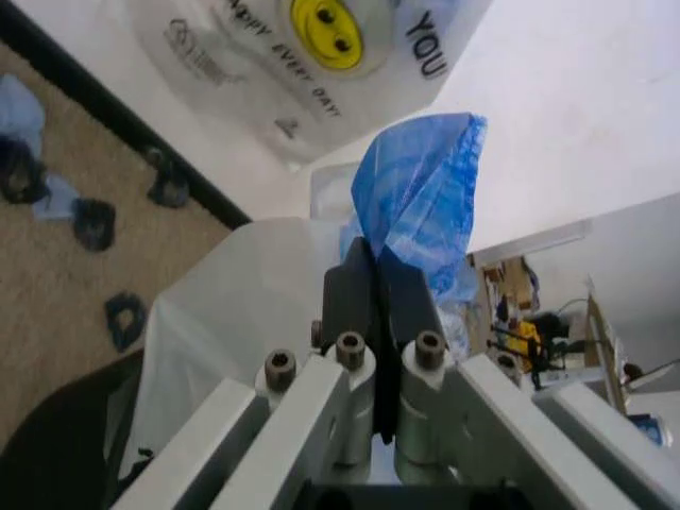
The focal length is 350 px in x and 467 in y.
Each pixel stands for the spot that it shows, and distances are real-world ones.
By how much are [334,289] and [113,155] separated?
0.542 metres

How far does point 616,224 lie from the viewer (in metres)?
3.420

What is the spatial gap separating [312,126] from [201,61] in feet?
0.584

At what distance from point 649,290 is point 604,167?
4501 millimetres

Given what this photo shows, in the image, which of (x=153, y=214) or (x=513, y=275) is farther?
(x=513, y=275)

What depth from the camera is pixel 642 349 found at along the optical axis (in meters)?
4.258

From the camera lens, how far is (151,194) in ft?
1.826

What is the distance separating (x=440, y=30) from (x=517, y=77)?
135 mm

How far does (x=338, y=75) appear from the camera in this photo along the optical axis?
425mm

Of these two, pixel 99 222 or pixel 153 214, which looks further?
pixel 153 214

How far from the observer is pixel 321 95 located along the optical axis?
0.453 meters

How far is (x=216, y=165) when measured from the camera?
580 mm

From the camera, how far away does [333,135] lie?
52.0 centimetres

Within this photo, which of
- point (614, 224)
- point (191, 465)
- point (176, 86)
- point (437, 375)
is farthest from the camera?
point (614, 224)

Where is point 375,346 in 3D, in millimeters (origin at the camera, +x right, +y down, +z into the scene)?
(10, 19, 97)

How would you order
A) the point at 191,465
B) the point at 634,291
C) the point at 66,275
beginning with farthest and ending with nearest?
1. the point at 634,291
2. the point at 66,275
3. the point at 191,465

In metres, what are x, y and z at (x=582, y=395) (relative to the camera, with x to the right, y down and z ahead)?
(0.049, 0.021, 0.069)

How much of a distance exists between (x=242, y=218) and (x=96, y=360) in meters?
0.306

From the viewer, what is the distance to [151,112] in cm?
50.2

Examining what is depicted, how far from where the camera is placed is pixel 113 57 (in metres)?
0.440

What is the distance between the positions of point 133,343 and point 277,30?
1.270ft

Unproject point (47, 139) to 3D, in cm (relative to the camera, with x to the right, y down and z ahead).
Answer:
(-38.0, -11.3, 44.5)

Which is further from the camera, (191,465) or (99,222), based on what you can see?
(99,222)
